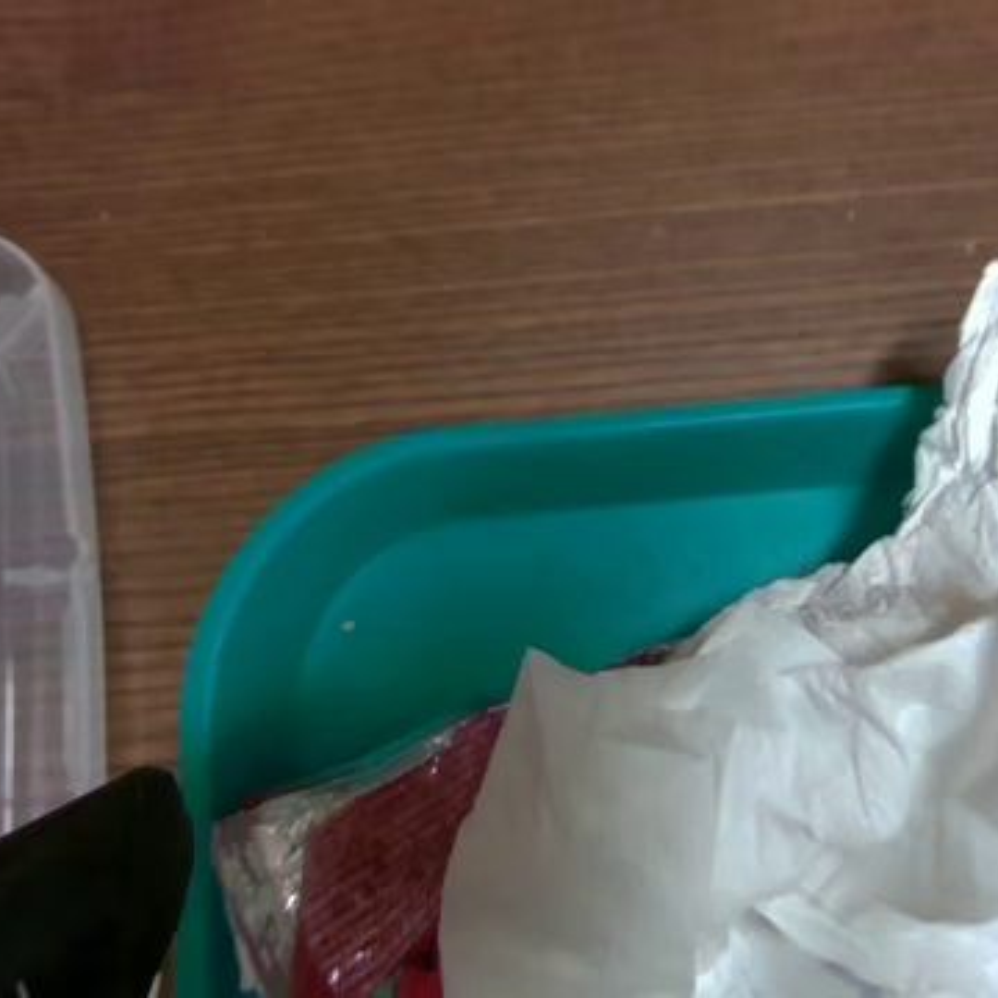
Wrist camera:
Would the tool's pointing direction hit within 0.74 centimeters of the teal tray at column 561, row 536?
no

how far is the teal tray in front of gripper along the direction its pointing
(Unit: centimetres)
8.7 centimeters

